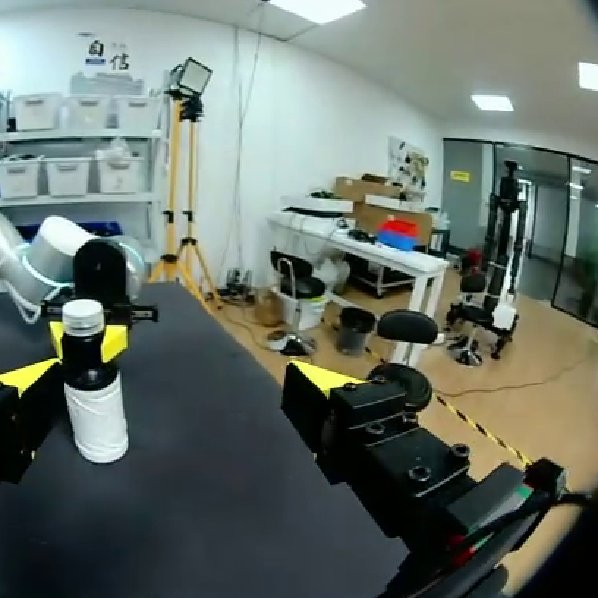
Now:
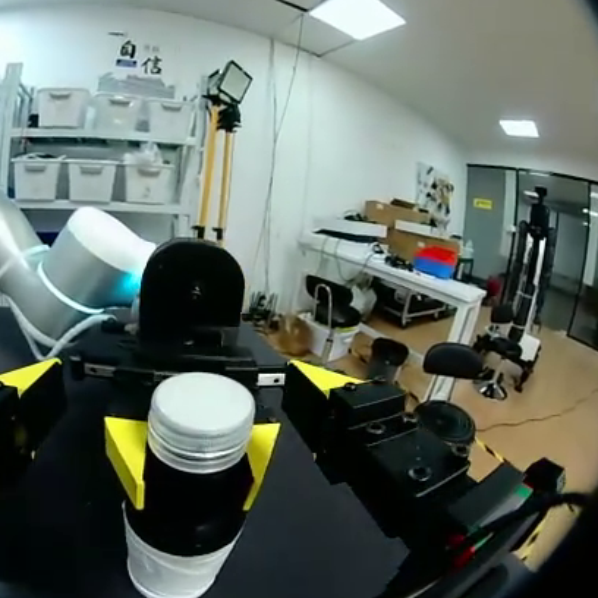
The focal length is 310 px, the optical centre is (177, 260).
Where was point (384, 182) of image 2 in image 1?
[353, 158]
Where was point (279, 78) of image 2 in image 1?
[243, 64]
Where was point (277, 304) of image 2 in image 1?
[253, 279]
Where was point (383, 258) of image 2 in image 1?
[346, 232]
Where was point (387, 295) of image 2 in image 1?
[361, 267]
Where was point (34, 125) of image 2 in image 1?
[13, 128]
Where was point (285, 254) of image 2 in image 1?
[256, 231]
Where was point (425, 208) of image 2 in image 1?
[399, 182]
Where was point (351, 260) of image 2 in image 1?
[316, 235]
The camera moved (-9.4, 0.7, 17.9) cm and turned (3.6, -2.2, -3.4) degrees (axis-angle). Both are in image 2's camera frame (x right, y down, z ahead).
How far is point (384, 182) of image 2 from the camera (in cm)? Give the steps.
Same point in image 1: (353, 158)
Lens distortion: too large to triangulate
Estimated depth ≈ 281.6 cm
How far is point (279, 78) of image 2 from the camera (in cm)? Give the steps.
Same point in image 1: (243, 64)
Lens distortion: too large to triangulate
Estimated depth ≈ 227.1 cm
